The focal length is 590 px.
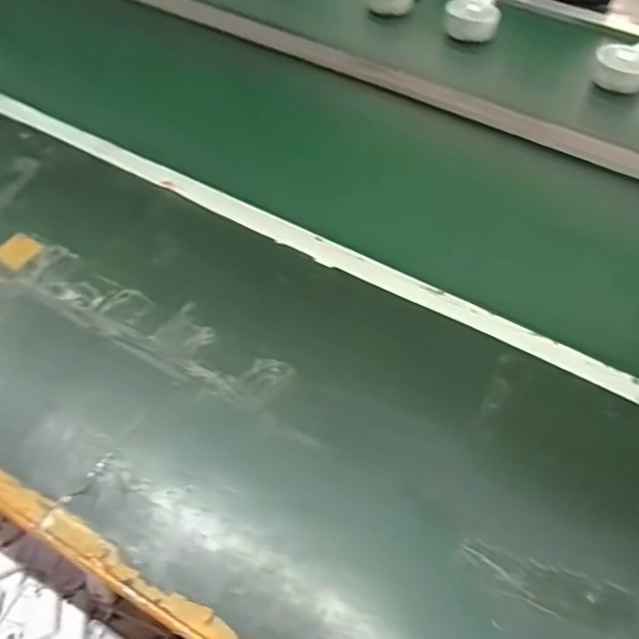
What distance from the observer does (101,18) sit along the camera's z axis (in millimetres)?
1058

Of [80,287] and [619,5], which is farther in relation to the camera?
[619,5]

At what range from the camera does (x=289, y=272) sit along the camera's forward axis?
0.722m

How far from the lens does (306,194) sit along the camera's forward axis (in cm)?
119.5

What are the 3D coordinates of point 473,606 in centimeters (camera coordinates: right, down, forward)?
(13.3, 24.8, 47.6)

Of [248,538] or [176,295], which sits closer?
[248,538]

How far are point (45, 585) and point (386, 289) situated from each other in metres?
0.603

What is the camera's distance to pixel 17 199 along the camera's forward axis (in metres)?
0.826

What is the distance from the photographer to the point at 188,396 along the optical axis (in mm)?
637

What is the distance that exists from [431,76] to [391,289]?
2.185 ft

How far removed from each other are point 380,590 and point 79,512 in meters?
0.287

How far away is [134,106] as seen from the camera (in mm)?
1140

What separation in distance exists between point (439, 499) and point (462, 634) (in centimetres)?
13.9

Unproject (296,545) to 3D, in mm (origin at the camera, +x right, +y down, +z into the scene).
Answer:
(-20, 207, 531)

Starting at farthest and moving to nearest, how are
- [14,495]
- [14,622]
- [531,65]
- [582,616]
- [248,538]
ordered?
[531,65]
[14,622]
[14,495]
[248,538]
[582,616]

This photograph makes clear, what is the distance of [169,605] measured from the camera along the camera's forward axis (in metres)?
0.508

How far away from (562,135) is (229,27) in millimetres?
565

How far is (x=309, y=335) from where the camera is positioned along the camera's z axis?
662 millimetres

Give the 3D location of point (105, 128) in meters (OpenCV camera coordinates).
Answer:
(-0.369, -0.331, 1.155)

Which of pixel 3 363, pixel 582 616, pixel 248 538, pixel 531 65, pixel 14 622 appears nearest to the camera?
pixel 582 616

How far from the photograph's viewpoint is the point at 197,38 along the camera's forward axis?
1080 millimetres

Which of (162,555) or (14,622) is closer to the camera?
(162,555)

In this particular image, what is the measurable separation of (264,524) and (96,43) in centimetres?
87.7
